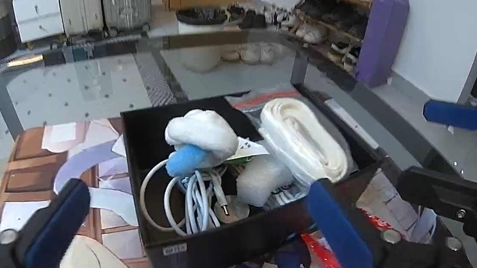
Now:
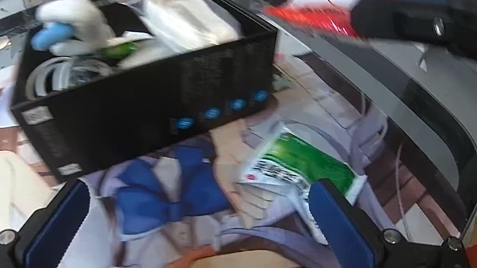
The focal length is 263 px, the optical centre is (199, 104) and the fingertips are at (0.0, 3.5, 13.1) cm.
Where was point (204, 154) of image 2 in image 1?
[300, 260]
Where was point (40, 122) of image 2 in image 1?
[174, 253]
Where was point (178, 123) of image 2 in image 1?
[286, 237]
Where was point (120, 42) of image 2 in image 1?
[239, 156]
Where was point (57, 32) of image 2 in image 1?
[194, 159]
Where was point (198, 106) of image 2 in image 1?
[307, 224]
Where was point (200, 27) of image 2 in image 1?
[317, 150]
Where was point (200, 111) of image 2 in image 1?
[306, 227]
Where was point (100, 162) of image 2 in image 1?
out of view
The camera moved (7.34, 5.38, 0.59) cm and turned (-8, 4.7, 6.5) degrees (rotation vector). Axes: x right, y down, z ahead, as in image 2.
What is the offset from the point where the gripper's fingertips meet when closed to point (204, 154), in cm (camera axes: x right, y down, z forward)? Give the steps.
In image 1: (300, 260)
Lens distortion: too large to triangulate
Depth by eye: about 18.6 cm
Right of the camera = (x - centre x) * depth / focal length = (204 - 199) * 18.6 / 263 = 0.4 cm
Down from the camera = (y - centre y) * depth / focal length = (154 - 104) * 18.6 / 263 = 3.5 cm
From the fingertips = (right, down, depth) - fingertips = (0.4, 3.5, 18.6) - (0.0, 3.5, 13.1) = (0.4, 0.0, 5.5) cm
Would the fingertips close on that exact spot? no
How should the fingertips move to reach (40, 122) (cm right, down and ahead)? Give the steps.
In image 1: (174, 253)
Lens distortion: too large to triangulate
Depth by eye: about 12.8 cm
Right of the camera: about -9.0 cm
Down from the camera: about 1.0 cm
From the fingertips = (right, down, depth) - fingertips = (-9.0, 1.0, 12.8) - (0.0, 3.5, 13.1) = (-9.0, -2.5, -0.3) cm
Would the fingertips close on that exact spot? no
